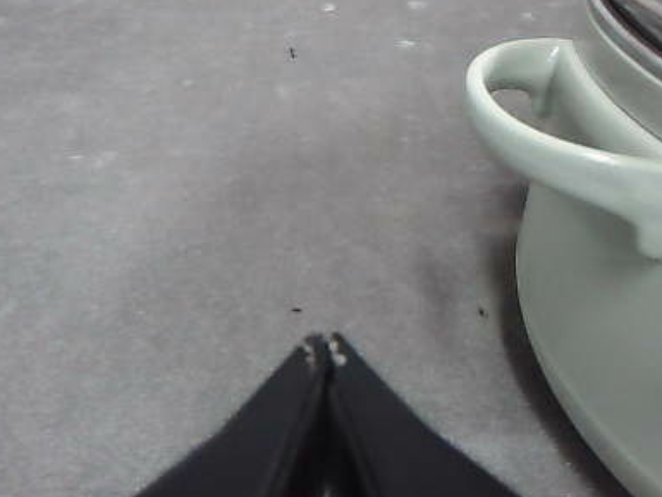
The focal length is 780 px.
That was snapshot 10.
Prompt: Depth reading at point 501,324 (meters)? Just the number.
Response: 0.305

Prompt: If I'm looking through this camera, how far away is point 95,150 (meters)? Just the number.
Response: 0.404

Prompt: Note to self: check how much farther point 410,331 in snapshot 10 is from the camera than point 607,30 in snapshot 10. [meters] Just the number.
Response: 0.103

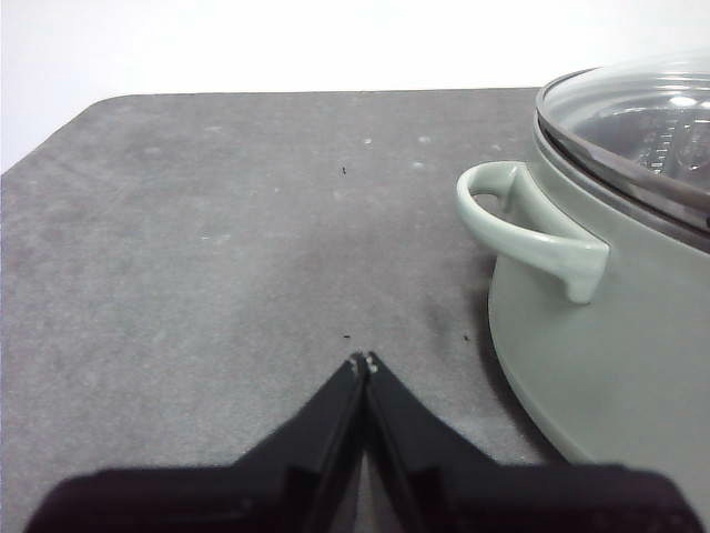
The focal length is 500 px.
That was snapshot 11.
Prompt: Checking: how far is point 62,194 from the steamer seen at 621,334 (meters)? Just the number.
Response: 0.478

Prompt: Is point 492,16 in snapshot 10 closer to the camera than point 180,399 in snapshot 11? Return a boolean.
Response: false

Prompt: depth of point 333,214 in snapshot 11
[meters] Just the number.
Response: 0.432

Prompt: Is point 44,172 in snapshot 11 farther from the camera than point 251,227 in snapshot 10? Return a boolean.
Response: true

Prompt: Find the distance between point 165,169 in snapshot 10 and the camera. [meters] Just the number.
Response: 0.390

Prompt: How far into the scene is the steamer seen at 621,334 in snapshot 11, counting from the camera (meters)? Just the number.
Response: 0.169

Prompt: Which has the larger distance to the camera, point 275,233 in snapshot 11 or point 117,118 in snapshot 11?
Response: point 117,118 in snapshot 11

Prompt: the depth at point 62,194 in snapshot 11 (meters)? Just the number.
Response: 0.467

